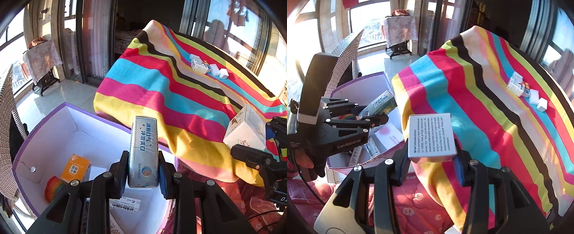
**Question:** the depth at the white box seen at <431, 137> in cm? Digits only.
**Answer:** 9.6

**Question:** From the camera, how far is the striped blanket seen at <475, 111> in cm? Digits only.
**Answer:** 24.8

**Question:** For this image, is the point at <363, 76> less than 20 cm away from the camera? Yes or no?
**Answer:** no

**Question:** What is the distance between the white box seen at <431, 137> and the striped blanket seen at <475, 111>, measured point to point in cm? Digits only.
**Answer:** 18.5

